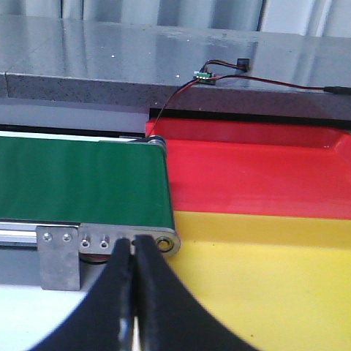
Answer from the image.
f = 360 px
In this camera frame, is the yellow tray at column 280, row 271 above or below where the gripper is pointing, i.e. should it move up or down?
down
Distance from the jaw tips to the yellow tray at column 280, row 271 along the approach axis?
about 19.1 centimeters
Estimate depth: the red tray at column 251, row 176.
about 49.8 centimeters
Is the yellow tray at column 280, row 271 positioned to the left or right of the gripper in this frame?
right
